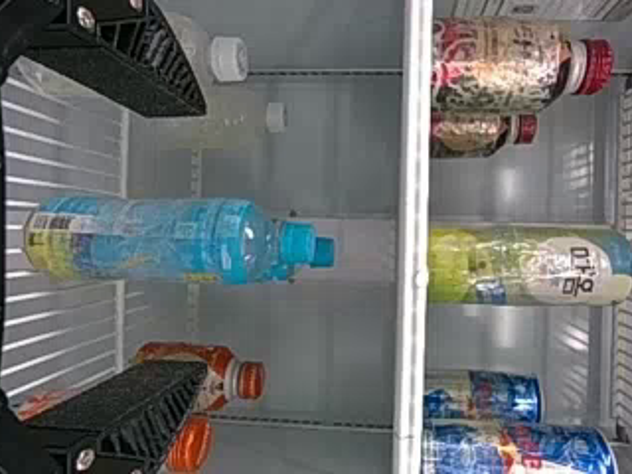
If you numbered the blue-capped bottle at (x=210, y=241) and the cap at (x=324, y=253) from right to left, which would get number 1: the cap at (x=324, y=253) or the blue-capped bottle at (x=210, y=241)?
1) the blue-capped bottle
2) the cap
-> 2)
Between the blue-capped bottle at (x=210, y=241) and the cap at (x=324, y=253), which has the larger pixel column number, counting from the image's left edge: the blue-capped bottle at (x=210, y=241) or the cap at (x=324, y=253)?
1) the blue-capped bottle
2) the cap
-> 2)
